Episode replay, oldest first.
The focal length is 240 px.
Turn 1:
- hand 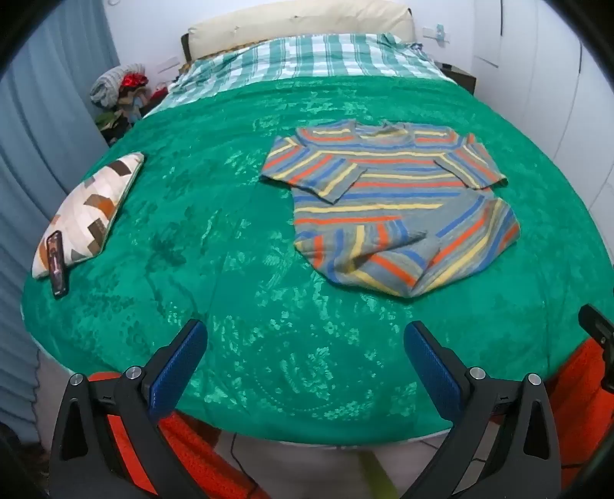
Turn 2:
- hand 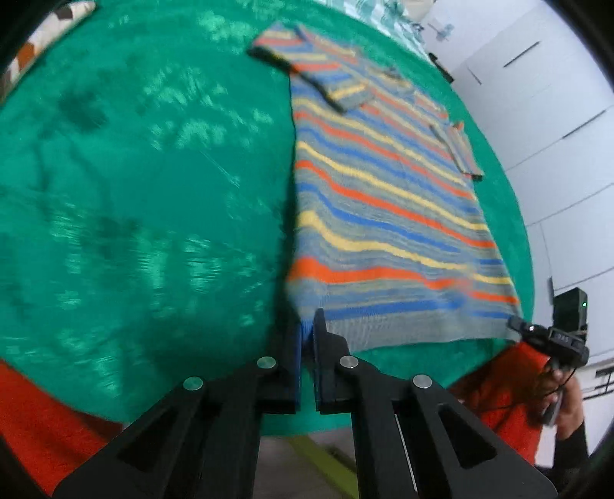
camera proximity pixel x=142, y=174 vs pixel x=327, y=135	Pixel x=142, y=174
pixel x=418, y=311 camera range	17.7 cm
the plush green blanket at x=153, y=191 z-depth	13.1 cm
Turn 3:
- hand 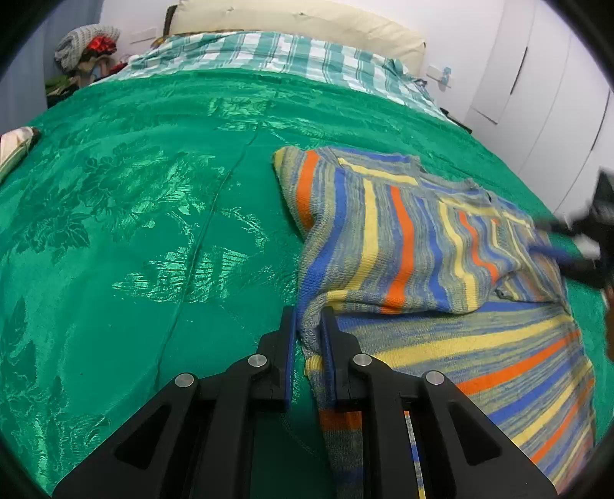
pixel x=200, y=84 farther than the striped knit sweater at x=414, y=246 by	23.1 cm
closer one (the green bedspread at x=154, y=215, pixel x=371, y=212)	The green bedspread at x=154, y=215
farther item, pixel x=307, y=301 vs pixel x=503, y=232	Pixel x=503, y=232
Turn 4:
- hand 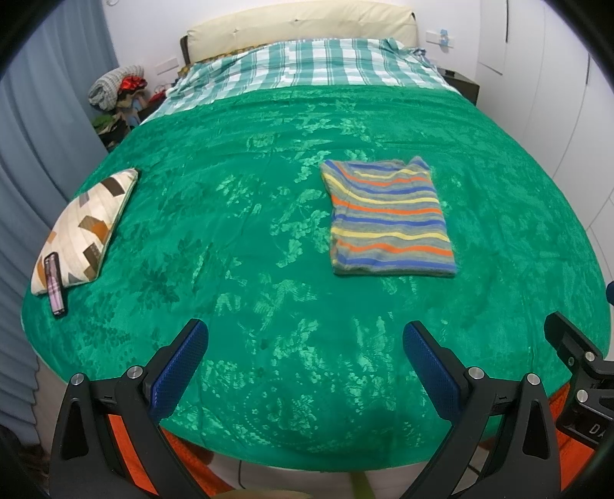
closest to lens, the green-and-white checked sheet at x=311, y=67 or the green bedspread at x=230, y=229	The green bedspread
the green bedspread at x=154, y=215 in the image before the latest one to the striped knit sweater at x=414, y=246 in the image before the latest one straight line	16.5 cm
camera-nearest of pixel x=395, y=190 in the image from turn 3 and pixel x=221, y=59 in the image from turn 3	Pixel x=395, y=190 in the image from turn 3
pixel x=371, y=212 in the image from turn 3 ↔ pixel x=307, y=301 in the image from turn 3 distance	7.9 cm
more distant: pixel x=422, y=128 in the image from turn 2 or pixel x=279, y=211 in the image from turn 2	Pixel x=422, y=128 in the image from turn 2
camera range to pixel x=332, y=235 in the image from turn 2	16.5 cm
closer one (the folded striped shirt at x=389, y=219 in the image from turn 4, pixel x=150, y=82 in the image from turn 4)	The folded striped shirt at x=389, y=219 in the image from turn 4
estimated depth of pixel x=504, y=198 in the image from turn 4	37.2 cm
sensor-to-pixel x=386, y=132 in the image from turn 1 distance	45.4 cm
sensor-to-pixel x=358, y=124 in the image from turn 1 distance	49.4 cm
